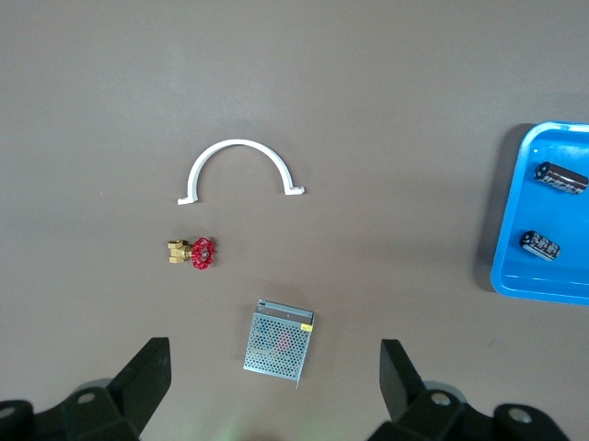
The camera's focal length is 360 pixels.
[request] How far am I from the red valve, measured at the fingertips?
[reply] approximately 0.428 m
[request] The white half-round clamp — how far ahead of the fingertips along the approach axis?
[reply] approximately 0.399 m
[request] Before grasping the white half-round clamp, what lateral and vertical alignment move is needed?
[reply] 0.151 m left and 0.099 m up
